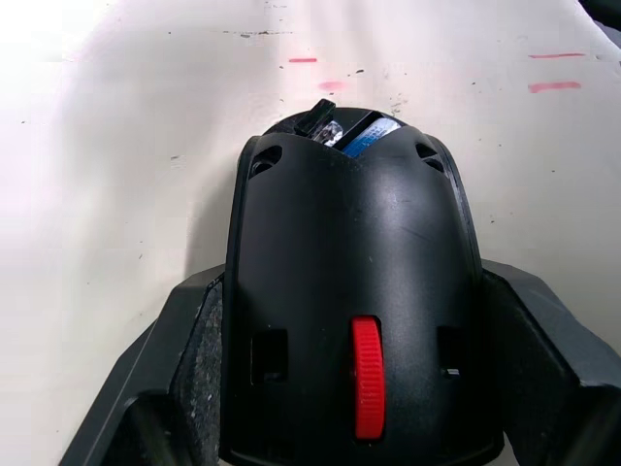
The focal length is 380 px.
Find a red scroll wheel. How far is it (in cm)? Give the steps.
Location: (368, 391)
Edges: (367, 317), (371, 439)
Size in pixels = sqrt((371 - 367)**2 + (439 - 317)**2) = 122 px
Real size ~ 2.2 cm
Depth = focal length * real size / size in pixels = 380 * 2.2 / 122 = 6.9 cm
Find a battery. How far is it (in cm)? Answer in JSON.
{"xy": [368, 136], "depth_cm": 10.7}
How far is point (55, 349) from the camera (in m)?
0.099
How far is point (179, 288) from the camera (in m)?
0.077
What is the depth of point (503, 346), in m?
0.076
